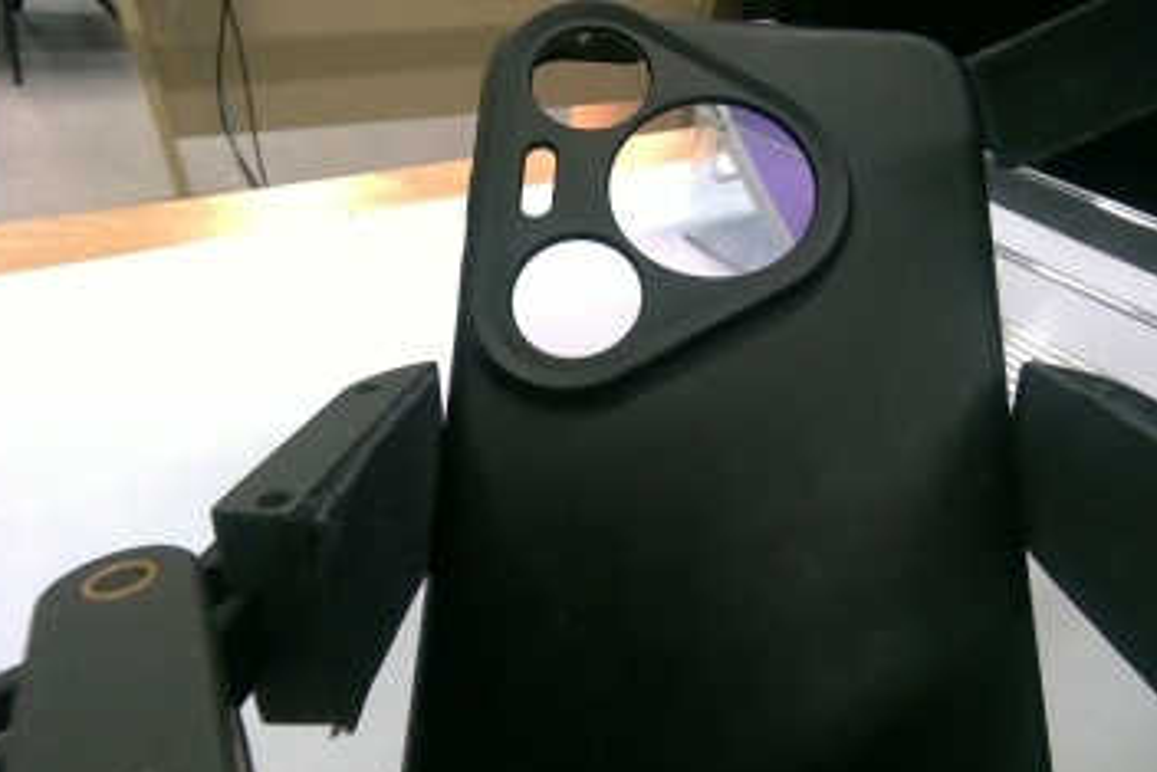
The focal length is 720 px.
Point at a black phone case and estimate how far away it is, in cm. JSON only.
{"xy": [724, 609], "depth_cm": 8.2}
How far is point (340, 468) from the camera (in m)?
0.067
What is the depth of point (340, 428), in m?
0.074
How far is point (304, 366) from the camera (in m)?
0.282
